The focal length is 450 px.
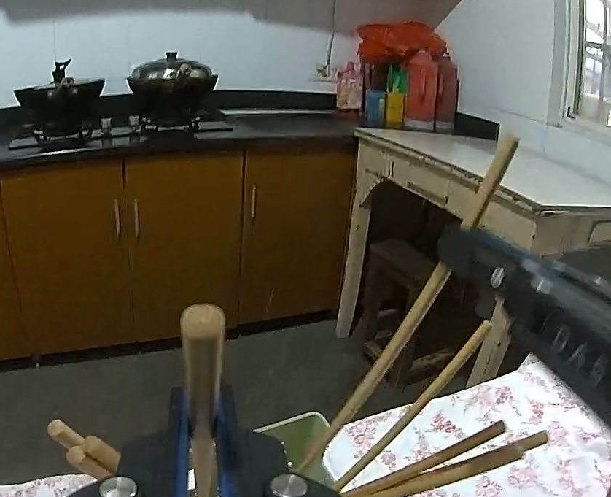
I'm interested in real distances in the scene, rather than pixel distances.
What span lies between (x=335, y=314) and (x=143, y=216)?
90.5 cm

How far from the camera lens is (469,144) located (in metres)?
1.53

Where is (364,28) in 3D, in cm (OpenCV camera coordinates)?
(33.1, -105.8, 198.3)

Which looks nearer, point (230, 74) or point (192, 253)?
point (192, 253)

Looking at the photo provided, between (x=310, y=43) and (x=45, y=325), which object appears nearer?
(x=45, y=325)

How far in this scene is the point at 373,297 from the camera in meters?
1.54

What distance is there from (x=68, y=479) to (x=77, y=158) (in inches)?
40.27

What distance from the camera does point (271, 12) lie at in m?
1.78

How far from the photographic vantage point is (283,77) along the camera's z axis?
6.320 ft

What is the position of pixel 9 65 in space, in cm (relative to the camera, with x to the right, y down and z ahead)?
(-109.4, -75.8, 135.9)

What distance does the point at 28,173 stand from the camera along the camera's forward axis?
1.09m

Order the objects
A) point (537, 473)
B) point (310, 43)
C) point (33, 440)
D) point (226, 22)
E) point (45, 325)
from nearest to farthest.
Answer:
point (537, 473)
point (33, 440)
point (45, 325)
point (226, 22)
point (310, 43)

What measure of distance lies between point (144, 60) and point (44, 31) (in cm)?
42.9

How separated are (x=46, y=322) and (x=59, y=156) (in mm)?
566

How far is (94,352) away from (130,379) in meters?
0.21

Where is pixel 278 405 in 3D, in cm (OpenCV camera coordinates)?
(-7.3, 49.2, 135.7)

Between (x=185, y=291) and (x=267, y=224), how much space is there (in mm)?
362

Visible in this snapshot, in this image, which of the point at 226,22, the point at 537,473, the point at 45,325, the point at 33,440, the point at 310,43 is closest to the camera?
the point at 537,473

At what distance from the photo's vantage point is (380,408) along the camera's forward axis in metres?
1.38

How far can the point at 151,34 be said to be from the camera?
1.59m

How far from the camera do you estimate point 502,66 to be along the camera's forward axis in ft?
5.75

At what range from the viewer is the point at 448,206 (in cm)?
114.4

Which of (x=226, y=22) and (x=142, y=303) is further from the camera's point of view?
(x=226, y=22)
